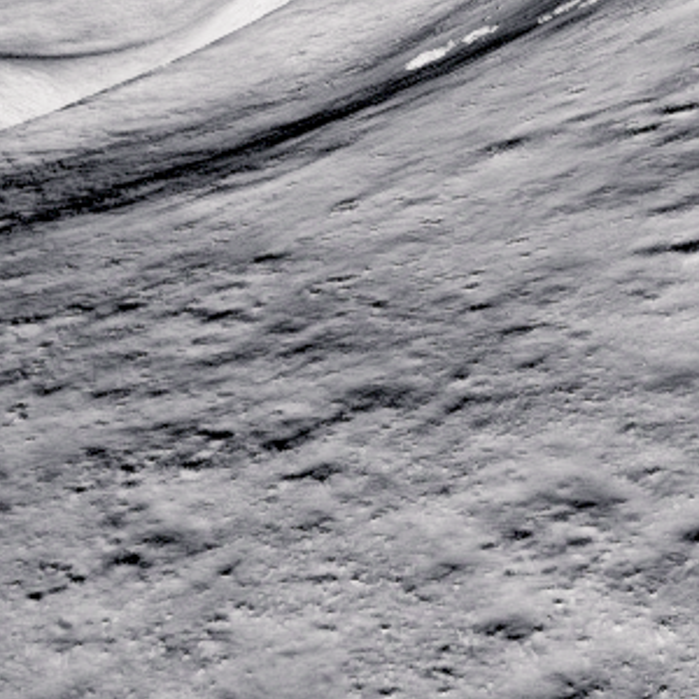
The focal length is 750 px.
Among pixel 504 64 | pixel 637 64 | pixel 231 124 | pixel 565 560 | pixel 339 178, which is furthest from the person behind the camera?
pixel 231 124

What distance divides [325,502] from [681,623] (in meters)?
4.90

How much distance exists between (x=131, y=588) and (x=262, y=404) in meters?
4.17

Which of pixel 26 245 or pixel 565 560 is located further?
pixel 26 245

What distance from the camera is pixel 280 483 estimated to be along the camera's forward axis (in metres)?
11.0

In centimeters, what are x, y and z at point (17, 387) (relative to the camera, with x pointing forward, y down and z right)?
(1695, 94, -753)

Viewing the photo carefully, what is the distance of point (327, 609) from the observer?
868 cm

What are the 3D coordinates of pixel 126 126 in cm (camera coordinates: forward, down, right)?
(5401, -1525, -1558)

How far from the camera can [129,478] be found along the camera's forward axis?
486 inches

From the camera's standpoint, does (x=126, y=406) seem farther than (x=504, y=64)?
No

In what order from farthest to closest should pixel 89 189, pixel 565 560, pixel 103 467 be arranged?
pixel 89 189
pixel 103 467
pixel 565 560

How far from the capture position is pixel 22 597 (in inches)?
415

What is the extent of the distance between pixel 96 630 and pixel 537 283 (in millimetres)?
9133

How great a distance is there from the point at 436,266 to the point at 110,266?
11937mm

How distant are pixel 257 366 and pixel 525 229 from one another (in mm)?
6045

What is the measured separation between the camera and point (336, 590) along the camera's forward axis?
29.2 ft

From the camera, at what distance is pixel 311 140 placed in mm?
29271

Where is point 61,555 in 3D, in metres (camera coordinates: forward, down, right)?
(11.10, 3.16, -4.37)

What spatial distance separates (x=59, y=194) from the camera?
1518 inches

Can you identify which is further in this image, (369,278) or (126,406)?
(369,278)

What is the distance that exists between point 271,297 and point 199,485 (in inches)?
247

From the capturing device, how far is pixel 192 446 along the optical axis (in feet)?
41.5

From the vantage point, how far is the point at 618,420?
986 cm
